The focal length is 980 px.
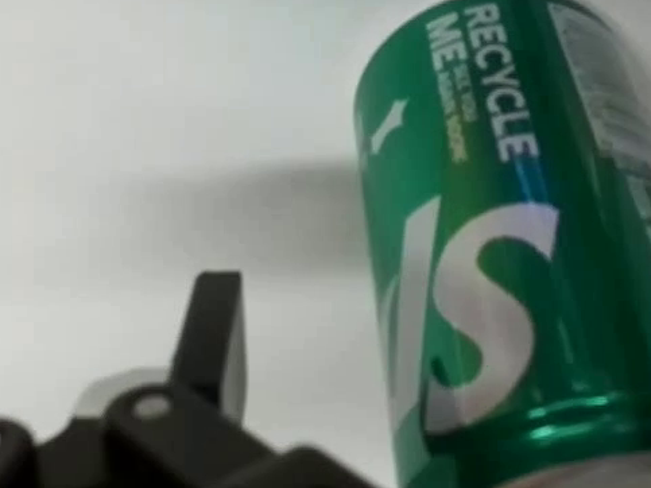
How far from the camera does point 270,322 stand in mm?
259

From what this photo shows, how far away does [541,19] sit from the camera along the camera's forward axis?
7.19 inches

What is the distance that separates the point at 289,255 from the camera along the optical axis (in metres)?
0.241

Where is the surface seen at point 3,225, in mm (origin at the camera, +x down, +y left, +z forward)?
(-4, 76, 231)

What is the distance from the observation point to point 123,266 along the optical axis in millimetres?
242

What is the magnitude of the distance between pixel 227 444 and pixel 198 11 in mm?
107

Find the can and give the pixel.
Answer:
[530,258]

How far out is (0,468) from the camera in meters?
0.104

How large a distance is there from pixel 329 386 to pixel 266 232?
0.214 feet

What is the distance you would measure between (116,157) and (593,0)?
10.6cm

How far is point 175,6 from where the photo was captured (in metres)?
0.188

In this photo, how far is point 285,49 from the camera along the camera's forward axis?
0.642ft

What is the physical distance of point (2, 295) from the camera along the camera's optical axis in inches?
9.84

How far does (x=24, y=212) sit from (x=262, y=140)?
60 millimetres

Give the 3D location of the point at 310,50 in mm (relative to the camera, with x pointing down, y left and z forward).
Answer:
(-39, 3, 196)
